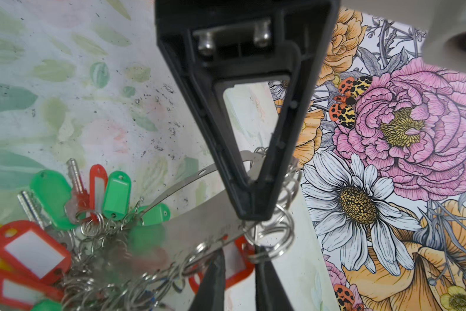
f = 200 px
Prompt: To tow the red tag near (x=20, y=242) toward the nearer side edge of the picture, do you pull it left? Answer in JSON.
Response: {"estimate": "yes"}

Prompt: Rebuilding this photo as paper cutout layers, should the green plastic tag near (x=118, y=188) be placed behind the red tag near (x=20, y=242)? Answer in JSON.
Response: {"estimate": "yes"}

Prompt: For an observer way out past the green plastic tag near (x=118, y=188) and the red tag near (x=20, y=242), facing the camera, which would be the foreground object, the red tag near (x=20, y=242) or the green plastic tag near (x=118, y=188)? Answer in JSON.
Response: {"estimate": "the green plastic tag"}

